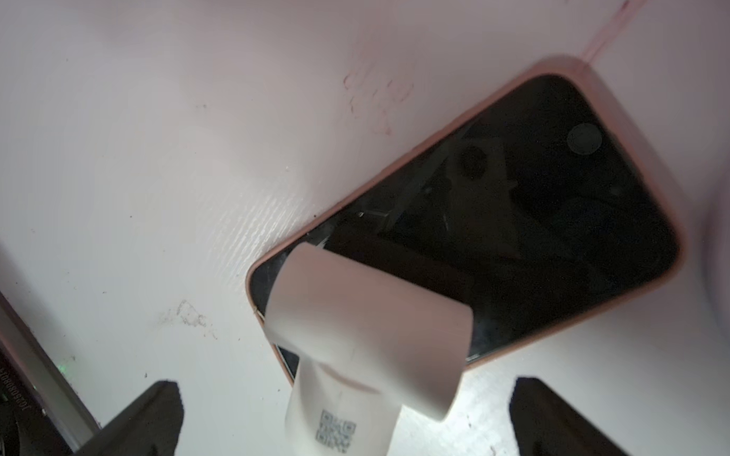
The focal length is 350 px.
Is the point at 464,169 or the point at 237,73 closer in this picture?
the point at 464,169

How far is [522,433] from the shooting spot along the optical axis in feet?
0.325

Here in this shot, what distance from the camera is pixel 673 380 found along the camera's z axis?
130mm

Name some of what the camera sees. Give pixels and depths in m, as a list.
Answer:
- phone [525, 196]: 0.125 m

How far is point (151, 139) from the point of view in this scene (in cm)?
17.5

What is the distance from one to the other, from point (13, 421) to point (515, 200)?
322 millimetres

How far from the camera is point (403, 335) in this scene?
11.0 cm

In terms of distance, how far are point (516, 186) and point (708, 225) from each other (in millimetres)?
59

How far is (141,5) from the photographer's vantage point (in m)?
0.166

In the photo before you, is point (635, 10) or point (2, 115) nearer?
point (635, 10)

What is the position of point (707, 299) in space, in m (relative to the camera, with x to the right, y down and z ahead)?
(0.110, 0.021, 0.124)

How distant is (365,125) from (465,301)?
0.245ft

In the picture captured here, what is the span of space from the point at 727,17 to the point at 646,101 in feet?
0.096

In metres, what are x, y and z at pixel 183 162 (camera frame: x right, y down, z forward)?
(-0.092, -0.031, 0.172)

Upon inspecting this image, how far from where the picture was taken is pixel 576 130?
118mm

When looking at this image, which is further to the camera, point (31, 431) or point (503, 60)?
point (31, 431)

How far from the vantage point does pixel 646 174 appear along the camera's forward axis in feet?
0.404

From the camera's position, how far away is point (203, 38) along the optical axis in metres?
0.159
